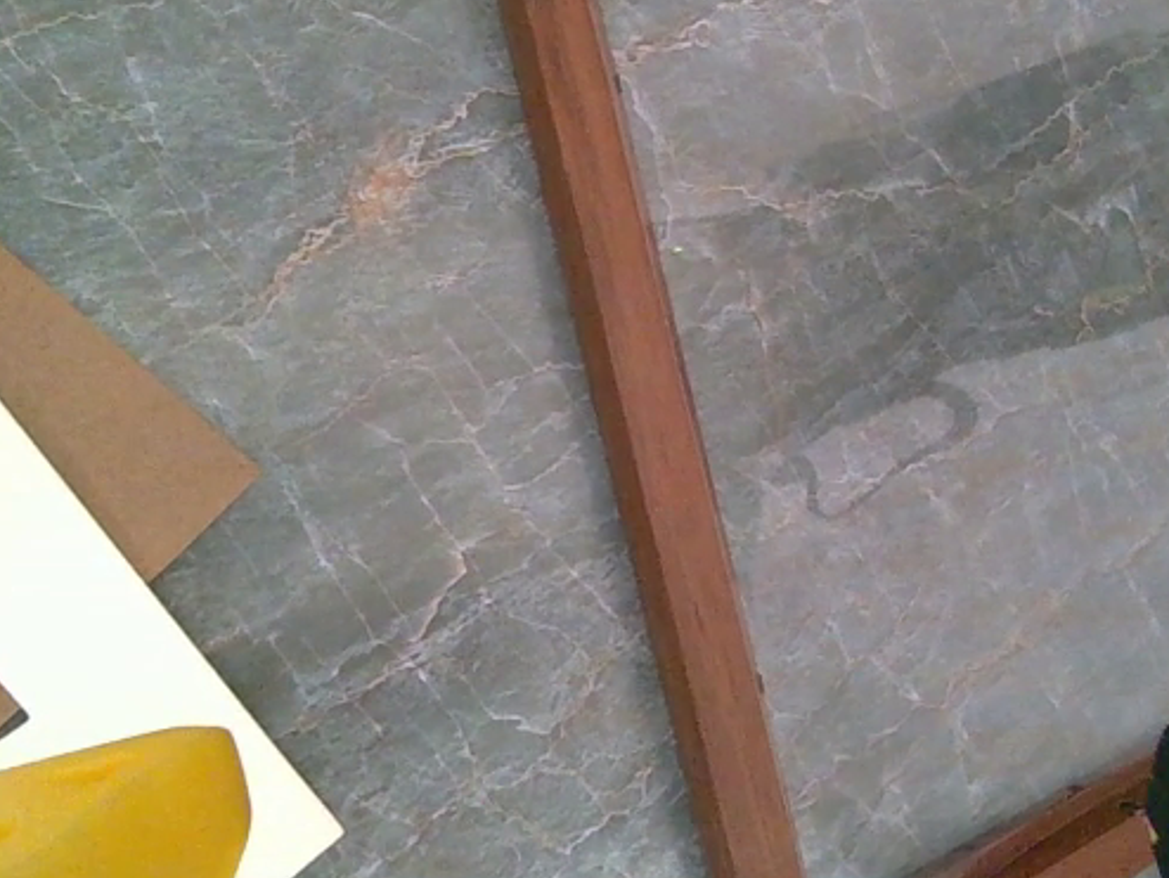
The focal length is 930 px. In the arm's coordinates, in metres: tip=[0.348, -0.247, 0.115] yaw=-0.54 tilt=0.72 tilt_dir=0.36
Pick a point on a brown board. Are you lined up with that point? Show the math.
Brown board: at (79, 403)
Going straight down, the gripper lands at: (454, 650)
Offset right in the picture ≈ -0.065 m
Offset up in the picture ≈ 0.046 m
Picture right, in the arm's axes = (cos(yaw), sin(yaw)) = (cos(-0.54), sin(-0.54)) = (0.858, -0.514)
Picture up, in the arm's axes = (-sin(yaw), cos(yaw)) = (0.514, 0.858)
Move = offset right × picture right + offset up × picture up = -0.065 × (0.858, -0.514) + 0.046 × (0.514, 0.858) = (-0.032, 0.073) m
Target = tip + move = (0.348, -0.247) + (-0.032, 0.073) = (0.316, -0.174) m
Distance to move = √((-0.032)² + 0.073²) = 0.080 m
Lined up (within 0.02 m)? 0.080 ≥ 0.02, so no
